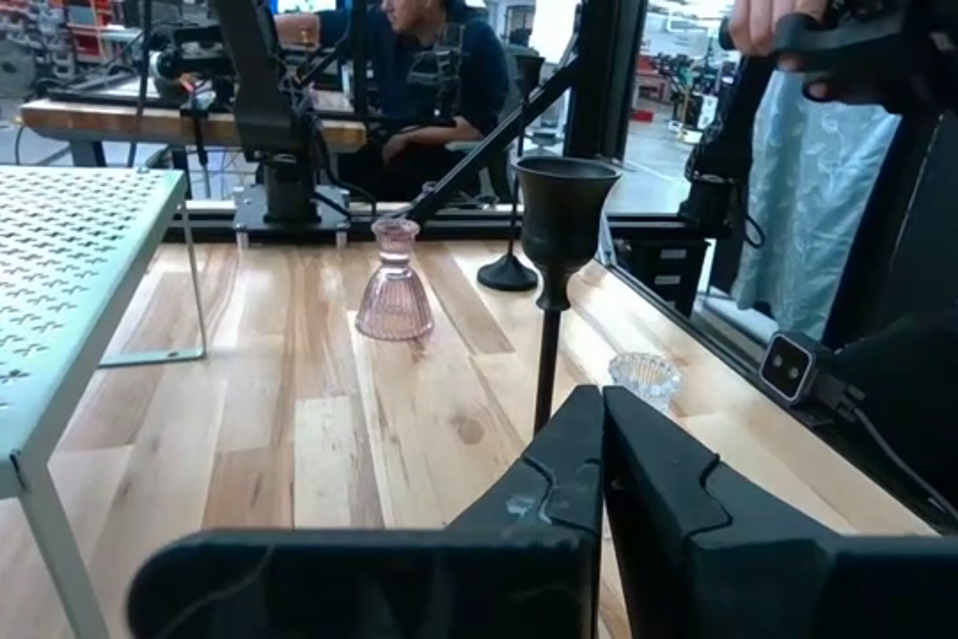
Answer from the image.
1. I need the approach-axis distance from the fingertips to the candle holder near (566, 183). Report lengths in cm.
7.0 centimeters
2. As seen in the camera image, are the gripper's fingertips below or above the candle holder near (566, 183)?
Below
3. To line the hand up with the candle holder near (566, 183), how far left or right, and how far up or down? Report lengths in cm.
Left: 0.6 centimeters, then up: 3.8 centimeters
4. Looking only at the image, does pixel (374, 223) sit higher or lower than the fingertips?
Higher
